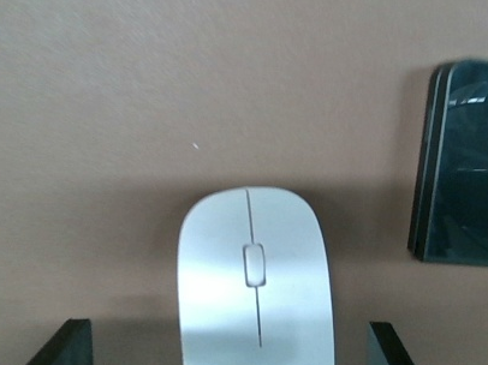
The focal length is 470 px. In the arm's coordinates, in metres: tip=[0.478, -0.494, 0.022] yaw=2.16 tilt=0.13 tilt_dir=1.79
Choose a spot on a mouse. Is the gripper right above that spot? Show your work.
Mouse: pixel (254, 280)
Spot straight below the gripper: (230, 332)
Error right in the picture ≈ 0.009 m
Error up in the picture ≈ 0.018 m
Picture right, in the arm's axes = (cos(yaw), sin(yaw)) = (cos(2.16), sin(2.16)) = (-0.556, 0.831)
Picture up, in the arm's axes = (-sin(yaw), cos(yaw)) = (-0.831, -0.556)
Move = error right × picture right + error up × picture up = 0.009 × (-0.556, 0.831) + 0.018 × (-0.831, -0.556) = (-0.020, -0.003) m
Goal = tip + move = (0.478, -0.494) + (-0.020, -0.003) = (0.458, -0.497) m
Distance to move = √((-0.020)² + (-0.003)²) = 0.02022 m
Lined up (within 0.02 m)? 0.02022 ≥ 0.02, so no
